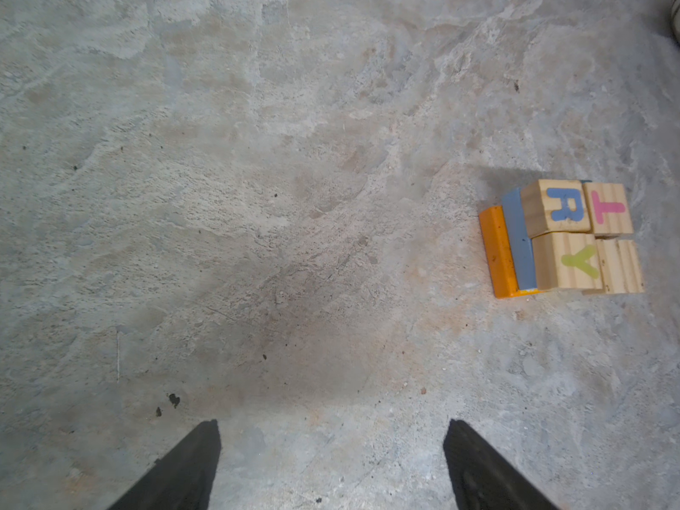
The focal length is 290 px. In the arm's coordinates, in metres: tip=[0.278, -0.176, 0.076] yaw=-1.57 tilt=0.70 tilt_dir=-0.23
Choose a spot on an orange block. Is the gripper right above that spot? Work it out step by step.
Orange block: pixel (492, 220)
Where the gripper would land: (305, 395)
Offset right in the picture ≈ 0.123 m
Offset up in the picture ≈ 0.102 m
Picture right, in the arm's axes = (cos(yaw), sin(yaw)) = (cos(-1.57), sin(-1.57)) = (0.001, -1.000)
Picture up, in the arm's axes = (-sin(yaw), cos(yaw)) = (1.000, 0.001)
Move = offset right * picture right + offset up * picture up = 0.123 * (0.001, -1.000) + 0.102 * (1.000, 0.001) = (0.102, -0.123) m
New position = tip + move = (0.278, -0.176) + (0.102, -0.123) = (0.380, -0.299) m
Distance to move = sqrt(0.102^2 + (-0.123)^2) = 0.160 m
Lined up (within 0.02 m)? 0.160 >= 0.02, so no
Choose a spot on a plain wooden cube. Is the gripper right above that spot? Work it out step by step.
Plain wooden cube: pixel (555, 206)
Where the gripper would land: (305, 395)
Offset right in the picture ≈ 0.137 m
Offset up in the picture ≈ 0.099 m
Picture right, in the arm's axes = (cos(yaw), sin(yaw)) = (cos(-1.57), sin(-1.57)) = (0.001, -1.000)
Picture up, in the arm's axes = (-sin(yaw), cos(yaw)) = (1.000, 0.001)
Move = offset right * picture right + offset up * picture up = 0.137 * (0.001, -1.000) + 0.099 * (1.000, 0.001) = (0.099, -0.137) m
New position = tip + move = (0.278, -0.176) + (0.099, -0.137) = (0.377, -0.313) m
Distance to move = sqrt(0.099^2 + (-0.137)^2) = 0.169 m
Lined up (within 0.02 m)? 0.169 >= 0.02, so no
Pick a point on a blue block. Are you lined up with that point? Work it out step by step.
Blue block: pixel (512, 202)
Where the gripper would land: (305, 395)
Offset right in the picture ≈ 0.128 m
Offset up in the picture ≈ 0.109 m
Picture right, in the arm's axes = (cos(yaw), sin(yaw)) = (cos(-1.57), sin(-1.57)) = (0.001, -1.000)
Picture up, in the arm's axes = (-sin(yaw), cos(yaw)) = (1.000, 0.001)
Move = offset right * picture right + offset up * picture up = 0.128 * (0.001, -1.000) + 0.109 * (1.000, 0.001) = (0.109, -0.128) m
New position = tip + move = (0.278, -0.176) + (0.109, -0.128) = (0.387, -0.304) m
Distance to move = sqrt(0.109^2 + (-0.128)^2) = 0.168 m
Lined up (within 0.02 m)? 0.168 >= 0.02, so no
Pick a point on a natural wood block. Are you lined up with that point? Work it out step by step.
Natural wood block: pixel (606, 199)
Where the gripper would land: (305, 395)
Offset right in the picture ≈ 0.174 m
Offset up in the picture ≈ 0.106 m
Picture right, in the arm's axes = (cos(yaw), sin(yaw)) = (cos(-1.57), sin(-1.57)) = (0.001, -1.000)
Picture up, in the arm's axes = (-sin(yaw), cos(yaw)) = (1.000, 0.001)
Move = offset right * picture right + offset up * picture up = 0.174 * (0.001, -1.000) + 0.106 * (1.000, 0.001) = (0.106, -0.174) m
New position = tip + move = (0.278, -0.176) + (0.106, -0.174) = (0.384, -0.350) m
Distance to move = sqrt(0.106^2 + (-0.174)^2) = 0.204 m
Lined up (within 0.02 m)? 0.204 >= 0.02, so no
